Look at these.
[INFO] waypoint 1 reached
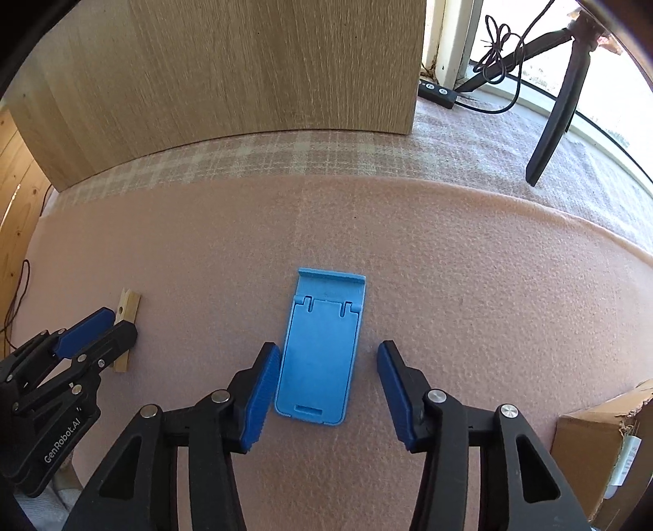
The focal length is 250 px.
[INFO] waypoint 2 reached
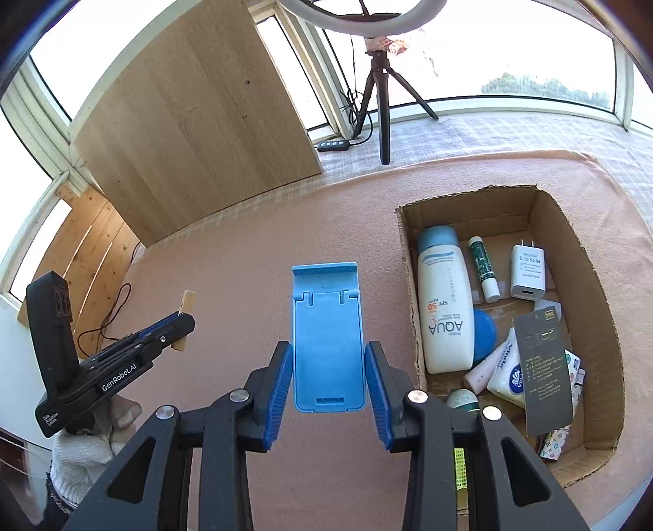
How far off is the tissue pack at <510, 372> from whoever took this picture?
13.6 cm

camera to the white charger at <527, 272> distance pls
17.9 cm

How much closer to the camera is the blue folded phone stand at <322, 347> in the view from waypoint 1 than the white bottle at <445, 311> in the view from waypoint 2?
6.3 cm

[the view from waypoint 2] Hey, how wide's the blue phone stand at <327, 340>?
3.4 cm

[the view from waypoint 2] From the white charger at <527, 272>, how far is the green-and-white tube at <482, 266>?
4.7 cm

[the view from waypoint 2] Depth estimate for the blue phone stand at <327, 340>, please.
12.1 cm

